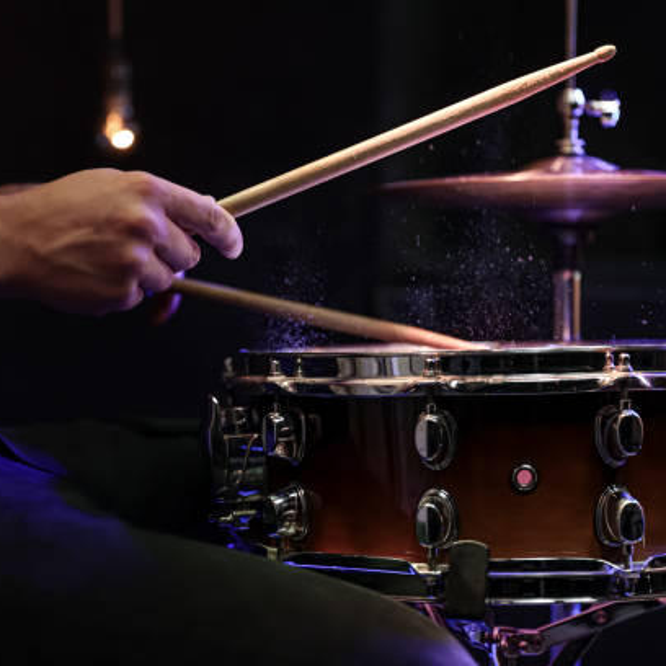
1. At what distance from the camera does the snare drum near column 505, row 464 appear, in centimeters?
Around 108.1cm.
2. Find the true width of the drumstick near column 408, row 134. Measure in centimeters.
Around 1.4cm.
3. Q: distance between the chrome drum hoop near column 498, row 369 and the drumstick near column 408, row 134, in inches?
Around 6.8in.
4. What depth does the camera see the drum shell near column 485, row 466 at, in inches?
Around 42.5in.
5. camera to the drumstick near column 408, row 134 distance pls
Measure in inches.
Around 43.2in.
